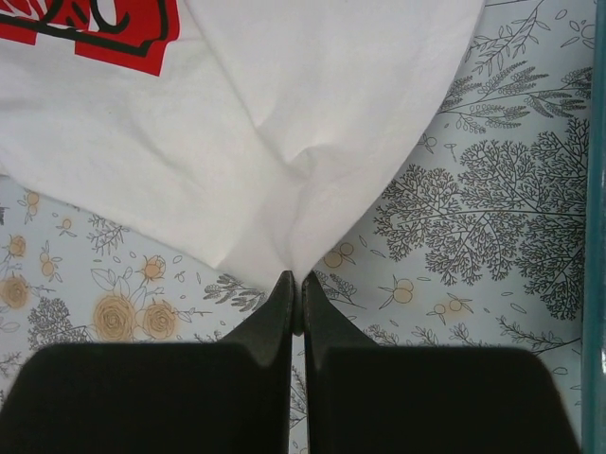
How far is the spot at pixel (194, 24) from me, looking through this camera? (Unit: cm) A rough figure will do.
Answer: 26 cm
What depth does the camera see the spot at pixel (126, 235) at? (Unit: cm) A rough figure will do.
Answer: 28 cm
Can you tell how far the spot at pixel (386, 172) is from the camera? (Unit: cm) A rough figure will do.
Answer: 20 cm
